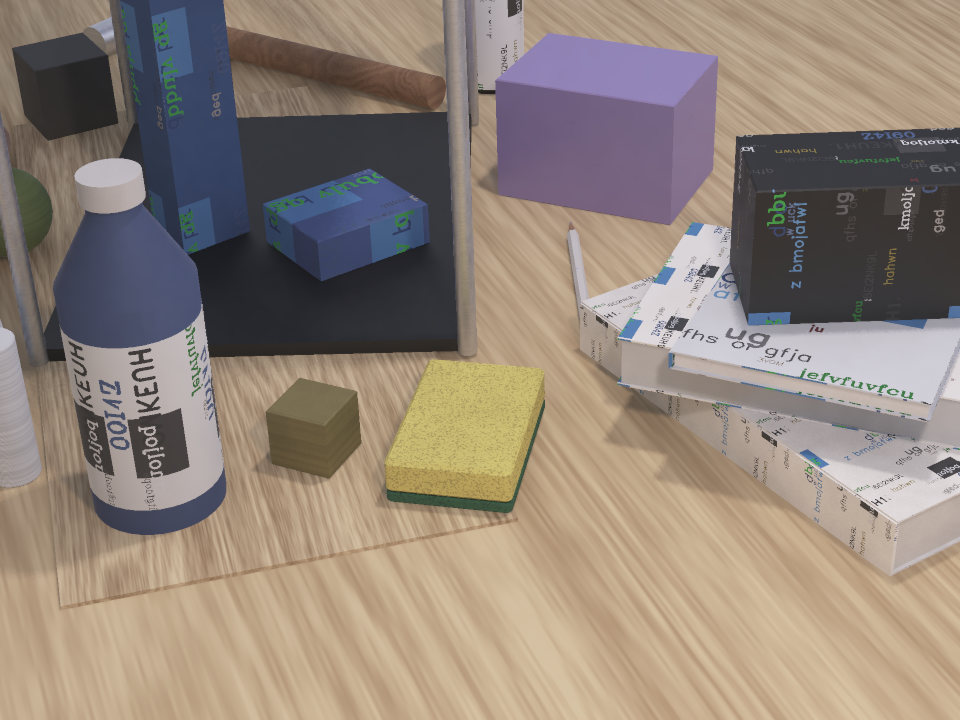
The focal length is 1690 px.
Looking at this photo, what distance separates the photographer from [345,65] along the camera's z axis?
128.5 cm

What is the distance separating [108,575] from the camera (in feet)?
2.64

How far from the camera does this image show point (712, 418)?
0.87m

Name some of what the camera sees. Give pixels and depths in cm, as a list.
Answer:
- box (606, 126): 107.6 cm
- block (314, 427): 84.9 cm

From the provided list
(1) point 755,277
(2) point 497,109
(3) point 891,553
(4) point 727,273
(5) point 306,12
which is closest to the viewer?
(3) point 891,553

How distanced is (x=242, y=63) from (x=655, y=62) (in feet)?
1.29

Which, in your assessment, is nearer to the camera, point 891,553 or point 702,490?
point 891,553

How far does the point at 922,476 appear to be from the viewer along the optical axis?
80.1 centimetres

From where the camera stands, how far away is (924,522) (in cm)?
78.8

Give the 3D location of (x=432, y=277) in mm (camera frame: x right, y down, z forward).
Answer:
(-29, -50, 1024)

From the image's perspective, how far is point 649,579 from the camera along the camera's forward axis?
792mm

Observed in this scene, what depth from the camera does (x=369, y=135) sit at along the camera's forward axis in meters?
1.20

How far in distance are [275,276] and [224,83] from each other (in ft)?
0.40

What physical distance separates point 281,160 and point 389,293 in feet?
0.68

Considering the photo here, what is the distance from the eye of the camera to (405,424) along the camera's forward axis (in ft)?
2.82

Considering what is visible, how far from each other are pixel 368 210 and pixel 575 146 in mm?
148

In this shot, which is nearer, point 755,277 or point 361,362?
point 755,277

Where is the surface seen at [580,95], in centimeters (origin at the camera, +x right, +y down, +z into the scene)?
(6.4, -16.8, 107.3)
